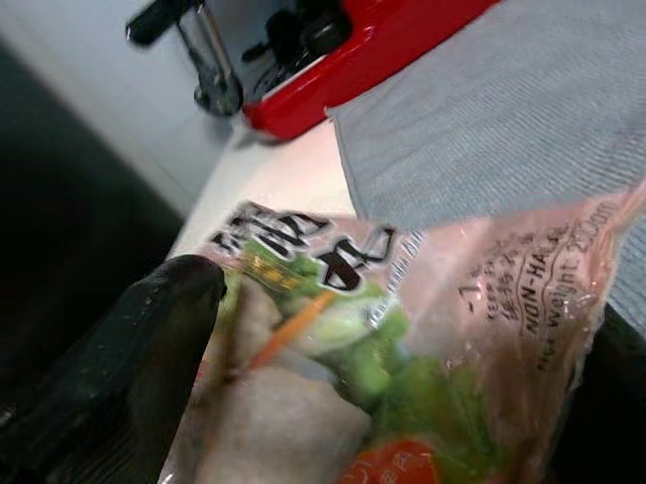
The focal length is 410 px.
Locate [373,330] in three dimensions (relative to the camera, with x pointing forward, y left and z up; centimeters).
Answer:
(9.7, -1.3, -2.2)

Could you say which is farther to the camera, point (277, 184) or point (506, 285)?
point (277, 184)

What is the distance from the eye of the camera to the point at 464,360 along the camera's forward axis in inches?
3.02

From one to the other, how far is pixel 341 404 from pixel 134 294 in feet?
0.152

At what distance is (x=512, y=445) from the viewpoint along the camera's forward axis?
0.065 metres

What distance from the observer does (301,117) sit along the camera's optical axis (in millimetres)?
347

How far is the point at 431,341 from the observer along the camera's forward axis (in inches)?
3.37

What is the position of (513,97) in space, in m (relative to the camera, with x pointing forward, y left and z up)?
(0.186, -0.089, 0.065)

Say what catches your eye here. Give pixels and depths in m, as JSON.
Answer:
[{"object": "bag", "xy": [404, 333], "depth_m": 0.092}]

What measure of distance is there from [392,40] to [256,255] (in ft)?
0.826

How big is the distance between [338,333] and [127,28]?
41.8cm

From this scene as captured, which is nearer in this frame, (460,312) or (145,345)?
(145,345)

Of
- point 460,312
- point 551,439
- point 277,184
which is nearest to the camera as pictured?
point 551,439

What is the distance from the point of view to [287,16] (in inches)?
18.54

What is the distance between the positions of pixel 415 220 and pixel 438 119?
8.0 centimetres

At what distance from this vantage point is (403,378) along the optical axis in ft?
0.274

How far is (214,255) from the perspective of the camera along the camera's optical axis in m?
0.142

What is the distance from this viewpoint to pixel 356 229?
12.8 centimetres
